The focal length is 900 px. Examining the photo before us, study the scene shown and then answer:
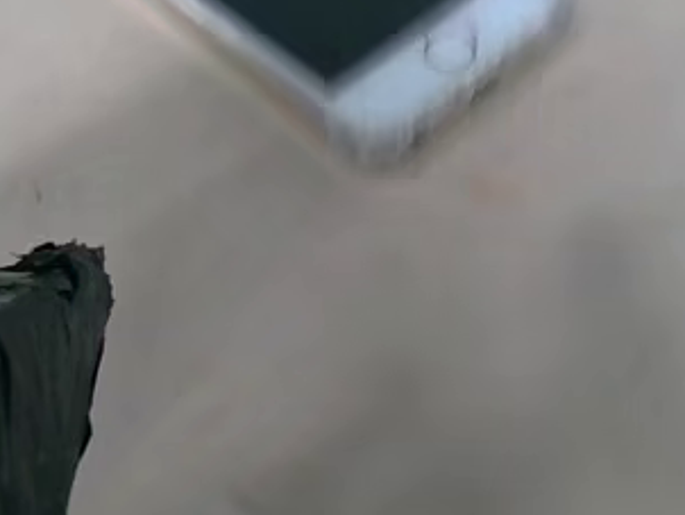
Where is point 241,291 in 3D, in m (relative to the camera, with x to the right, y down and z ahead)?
(-0.017, 0.006, 0.151)

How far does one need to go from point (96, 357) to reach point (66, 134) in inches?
3.50

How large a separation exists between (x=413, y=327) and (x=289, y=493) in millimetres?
33

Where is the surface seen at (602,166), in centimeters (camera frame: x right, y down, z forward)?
(4.6, -1.6, 16.0)

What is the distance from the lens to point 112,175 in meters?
0.17

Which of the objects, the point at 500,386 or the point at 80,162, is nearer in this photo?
the point at 500,386

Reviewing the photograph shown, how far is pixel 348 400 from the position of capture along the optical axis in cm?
13.8

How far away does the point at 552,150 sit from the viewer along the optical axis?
0.536 feet

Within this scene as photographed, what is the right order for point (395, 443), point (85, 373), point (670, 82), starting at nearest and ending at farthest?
point (85, 373) < point (395, 443) < point (670, 82)

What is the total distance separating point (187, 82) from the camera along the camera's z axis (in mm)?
182

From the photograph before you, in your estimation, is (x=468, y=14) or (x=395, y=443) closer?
(x=395, y=443)

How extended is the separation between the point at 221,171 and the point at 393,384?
55mm

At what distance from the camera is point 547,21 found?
0.18 metres

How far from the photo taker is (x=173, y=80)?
18.3 centimetres

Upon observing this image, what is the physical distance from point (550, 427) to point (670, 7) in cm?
9.6

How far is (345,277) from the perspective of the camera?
152 mm

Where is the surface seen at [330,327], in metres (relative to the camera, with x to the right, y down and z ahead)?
(-0.002, 0.011, 0.146)

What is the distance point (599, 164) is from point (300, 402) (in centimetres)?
6.9

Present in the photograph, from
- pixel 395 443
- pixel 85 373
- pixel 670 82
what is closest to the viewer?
pixel 85 373

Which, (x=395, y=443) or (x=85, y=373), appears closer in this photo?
(x=85, y=373)

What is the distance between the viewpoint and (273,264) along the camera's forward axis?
0.15 metres

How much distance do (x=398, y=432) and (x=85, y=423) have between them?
5.2cm

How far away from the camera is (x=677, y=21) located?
176mm
